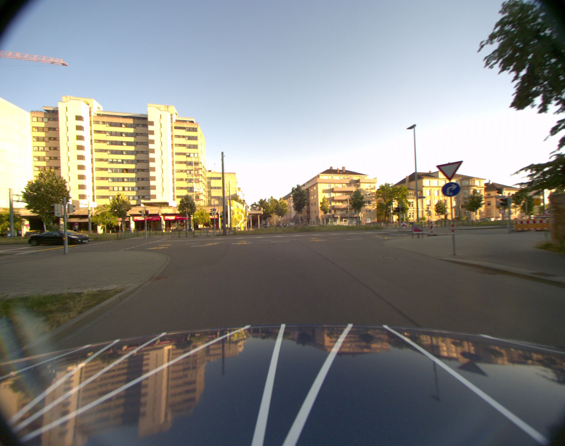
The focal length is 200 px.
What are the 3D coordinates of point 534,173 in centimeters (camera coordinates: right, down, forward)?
(977, -202, 771)

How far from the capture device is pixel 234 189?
74183 millimetres

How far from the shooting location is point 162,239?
20.9 metres

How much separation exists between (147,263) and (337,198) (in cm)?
5904

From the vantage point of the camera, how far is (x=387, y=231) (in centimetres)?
2347

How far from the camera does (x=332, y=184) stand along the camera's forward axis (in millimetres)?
63620

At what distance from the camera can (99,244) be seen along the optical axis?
60.2 ft

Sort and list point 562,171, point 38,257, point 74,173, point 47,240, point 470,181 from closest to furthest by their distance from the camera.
point 562,171
point 38,257
point 47,240
point 74,173
point 470,181

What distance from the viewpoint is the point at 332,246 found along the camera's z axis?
12581mm

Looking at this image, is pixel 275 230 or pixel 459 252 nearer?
pixel 459 252

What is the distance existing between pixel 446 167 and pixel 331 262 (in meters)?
5.98

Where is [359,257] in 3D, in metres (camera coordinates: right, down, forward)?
(3.36, 1.44, 8.74)

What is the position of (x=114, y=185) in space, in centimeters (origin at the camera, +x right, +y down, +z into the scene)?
(-5082, -1180, 5953)

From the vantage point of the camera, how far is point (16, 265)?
9084 mm

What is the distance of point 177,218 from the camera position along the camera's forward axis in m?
52.5

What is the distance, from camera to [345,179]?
217 ft

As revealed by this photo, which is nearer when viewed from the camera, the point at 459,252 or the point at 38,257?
the point at 459,252

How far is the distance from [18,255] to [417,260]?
23.5 metres

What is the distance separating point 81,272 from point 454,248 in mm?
16371

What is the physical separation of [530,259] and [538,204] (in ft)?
58.1

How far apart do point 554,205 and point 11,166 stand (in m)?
90.9

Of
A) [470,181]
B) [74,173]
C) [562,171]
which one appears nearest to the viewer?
[562,171]

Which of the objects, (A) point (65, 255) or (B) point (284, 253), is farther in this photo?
(A) point (65, 255)
